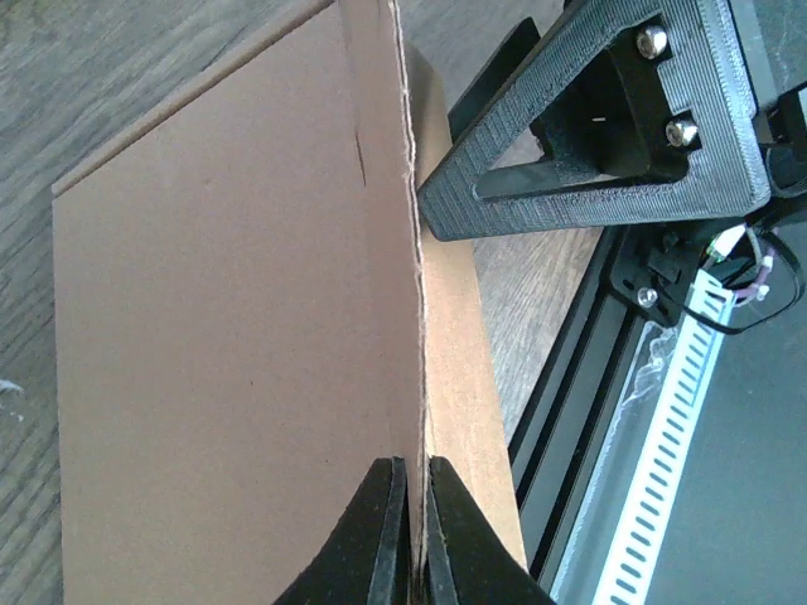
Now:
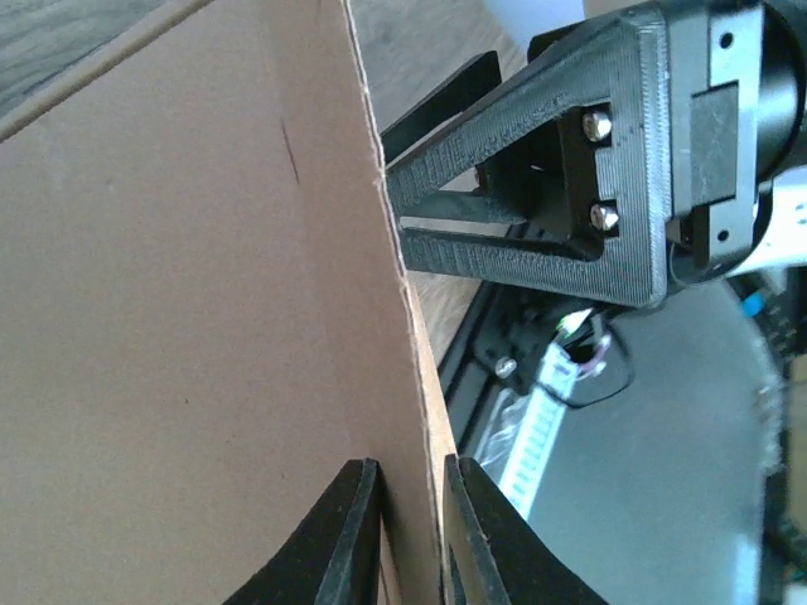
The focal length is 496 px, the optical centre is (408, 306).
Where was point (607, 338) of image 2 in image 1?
[769, 258]
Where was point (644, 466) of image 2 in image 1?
out of view
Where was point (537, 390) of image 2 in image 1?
[688, 318]
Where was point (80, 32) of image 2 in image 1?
[210, 37]
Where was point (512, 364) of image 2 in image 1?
[654, 294]
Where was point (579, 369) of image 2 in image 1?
[737, 295]
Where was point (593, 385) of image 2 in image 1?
[756, 308]
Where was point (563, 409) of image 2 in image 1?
[720, 336]
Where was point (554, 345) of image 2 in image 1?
[704, 271]
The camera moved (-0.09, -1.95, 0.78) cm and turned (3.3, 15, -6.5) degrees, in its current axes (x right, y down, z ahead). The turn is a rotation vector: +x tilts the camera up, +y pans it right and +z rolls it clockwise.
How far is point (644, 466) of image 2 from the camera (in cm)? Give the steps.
In image 1: out of view, so can't triangulate
Depth ~ 50.2 cm
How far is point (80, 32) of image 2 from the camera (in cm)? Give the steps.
In image 1: (210, 37)
Lens distortion: small
Corrected for the turn = (210, 37) rotated by (-3.3, -15, 6.5) degrees = (85, 7)
Parallax in y = 7 - 32 = -25 px
Pixels from centre = 7 - 306 = -299 px
Depth = (focal length * move down - pixels from centre * move ahead) / parallax = (496 * (-1.95) - (-299) * 0.78) / (-25) = (-967.2 - (-233.22)) / (-25) = -733.98 / (-25) = 29.4 cm
